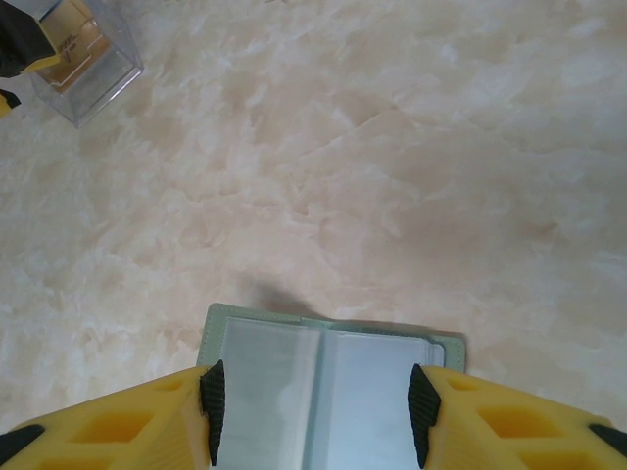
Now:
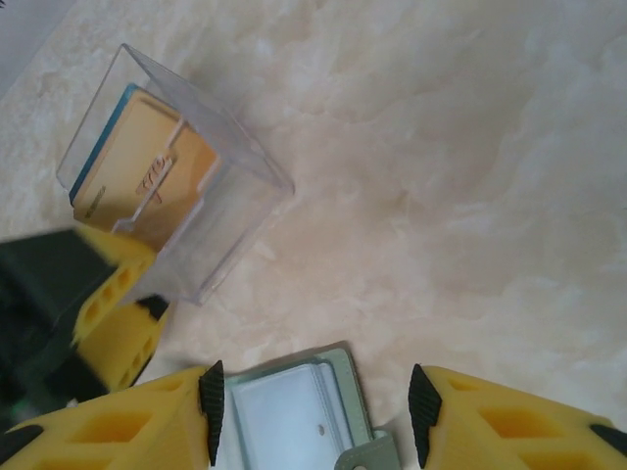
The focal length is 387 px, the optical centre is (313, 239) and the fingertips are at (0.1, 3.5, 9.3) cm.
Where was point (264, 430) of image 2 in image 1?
[349, 380]
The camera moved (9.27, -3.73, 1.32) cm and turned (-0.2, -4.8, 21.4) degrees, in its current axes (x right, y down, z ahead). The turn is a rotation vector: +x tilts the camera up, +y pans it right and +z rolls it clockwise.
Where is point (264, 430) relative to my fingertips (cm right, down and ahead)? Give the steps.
Same point in image 1: (349, 380)
Lens distortion: small
With the camera's turn undone = (349, 380) rotated by (0.2, 4.8, -21.4) degrees = (431, 352)
Parallax in x = 431 - 264 = 167 px
Pixels from centre = 431 - 313 = 118 px
Depth = (focal length * move right - pixels from centre * move ahead) / parallax = (387 * 9.27 - 118 * 1.32) / 167 = (3587.49 - 155.76) / 167 = 3431.73 / 167 = 20.5 cm
Right of the camera = (x - centre x) * depth / focal length = (264 - 313) * 20.5 / 387 = -2.6 cm
Down from the camera = (y - centre y) * depth / focal length = (430 - 239) * 20.5 / 387 = 10.1 cm
From the fingertips = (right, down, depth) - fingertips = (-2.6, 10.1, 20.5) - (0.1, 3.5, 9.3) = (-2.7, 6.6, 11.2) cm
Is that point where the fingertips would close? no
